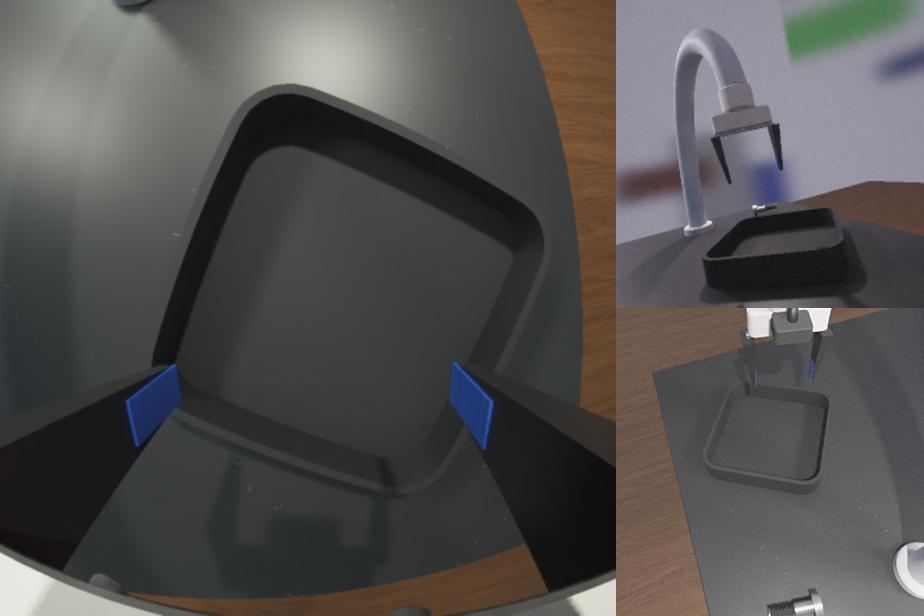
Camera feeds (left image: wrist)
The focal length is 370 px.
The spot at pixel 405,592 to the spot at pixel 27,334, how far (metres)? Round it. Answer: They're about 2.02m apart.
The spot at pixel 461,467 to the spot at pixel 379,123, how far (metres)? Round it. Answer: They're about 0.31m apart.
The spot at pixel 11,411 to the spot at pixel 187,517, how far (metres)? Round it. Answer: They're about 0.24m apart.
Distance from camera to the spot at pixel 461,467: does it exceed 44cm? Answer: no
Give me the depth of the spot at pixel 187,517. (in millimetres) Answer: 328mm, roughly.
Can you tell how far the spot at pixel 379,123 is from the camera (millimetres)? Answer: Close to 220mm.
